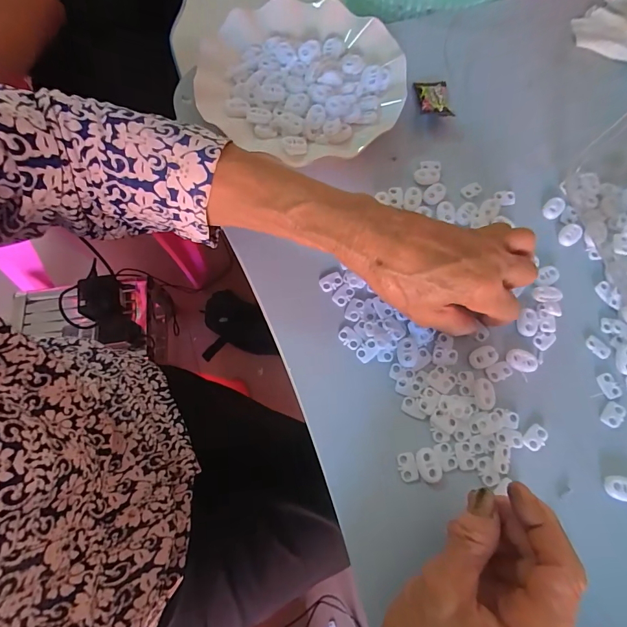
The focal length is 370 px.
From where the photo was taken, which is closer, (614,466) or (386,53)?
(614,466)

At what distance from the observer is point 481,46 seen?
38.1 cm

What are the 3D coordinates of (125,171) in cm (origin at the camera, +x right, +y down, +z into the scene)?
(-12.0, -9.0, 23.8)

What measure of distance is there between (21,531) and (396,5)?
1.846 ft

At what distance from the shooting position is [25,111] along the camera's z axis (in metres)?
0.218

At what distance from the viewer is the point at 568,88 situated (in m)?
0.369

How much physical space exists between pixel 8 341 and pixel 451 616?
291mm

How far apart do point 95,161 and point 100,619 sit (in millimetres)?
296

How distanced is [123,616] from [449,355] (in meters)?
0.295

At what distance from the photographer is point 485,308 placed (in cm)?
23.3

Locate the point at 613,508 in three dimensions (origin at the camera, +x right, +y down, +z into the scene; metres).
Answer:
(0.200, 0.130, 0.249)

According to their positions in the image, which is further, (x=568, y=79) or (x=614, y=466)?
(x=568, y=79)

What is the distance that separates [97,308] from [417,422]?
2.508ft

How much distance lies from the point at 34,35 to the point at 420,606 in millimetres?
725

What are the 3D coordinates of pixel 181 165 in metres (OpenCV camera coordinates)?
(-0.083, -0.093, 0.233)

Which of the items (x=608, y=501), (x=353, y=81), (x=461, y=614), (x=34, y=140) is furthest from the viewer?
(x=353, y=81)

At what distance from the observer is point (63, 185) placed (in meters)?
0.238

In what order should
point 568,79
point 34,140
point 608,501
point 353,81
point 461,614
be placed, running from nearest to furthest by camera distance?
1. point 461,614
2. point 34,140
3. point 608,501
4. point 353,81
5. point 568,79

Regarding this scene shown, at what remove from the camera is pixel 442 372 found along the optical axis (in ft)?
0.906

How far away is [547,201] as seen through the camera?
1.055ft

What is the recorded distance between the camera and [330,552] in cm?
36.0

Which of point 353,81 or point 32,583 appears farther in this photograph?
point 353,81

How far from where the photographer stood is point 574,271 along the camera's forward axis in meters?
0.305
